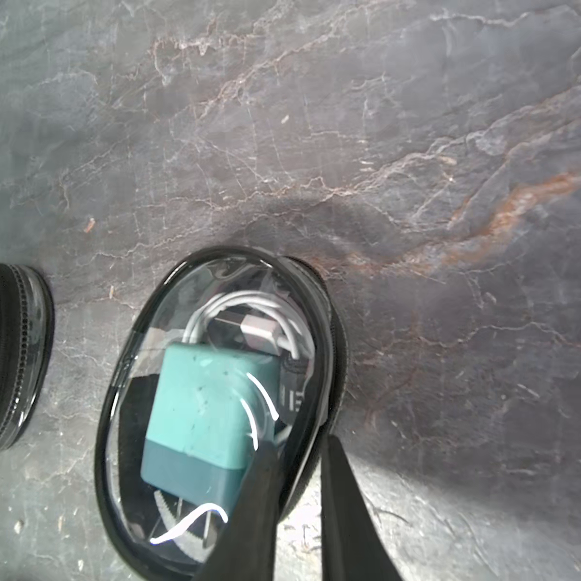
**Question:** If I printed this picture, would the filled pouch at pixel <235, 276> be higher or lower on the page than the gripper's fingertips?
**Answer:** Higher

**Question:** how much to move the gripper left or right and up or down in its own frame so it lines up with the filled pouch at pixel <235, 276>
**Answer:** Left 2.1 centimeters and up 3.9 centimeters

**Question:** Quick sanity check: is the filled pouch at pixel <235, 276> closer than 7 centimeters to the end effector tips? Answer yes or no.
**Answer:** Yes

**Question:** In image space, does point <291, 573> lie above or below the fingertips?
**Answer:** Below

